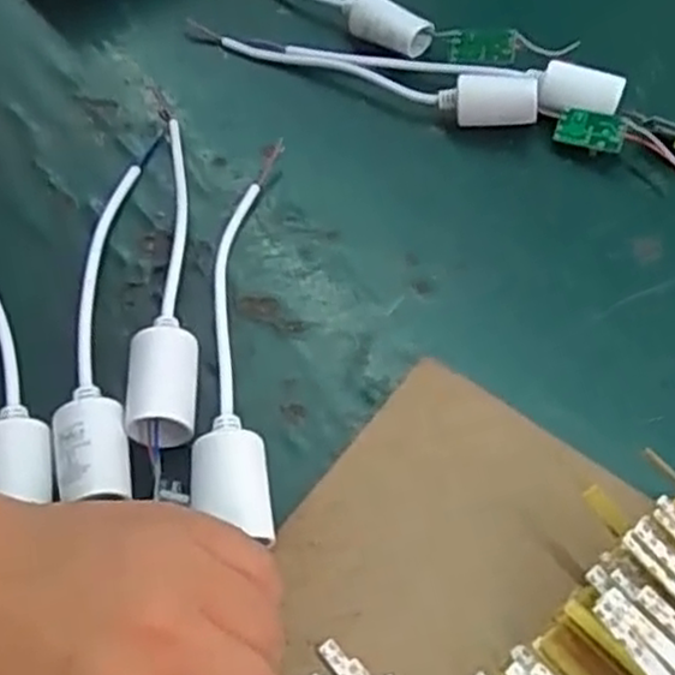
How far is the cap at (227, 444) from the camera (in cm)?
37.8
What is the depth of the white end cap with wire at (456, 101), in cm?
46.9
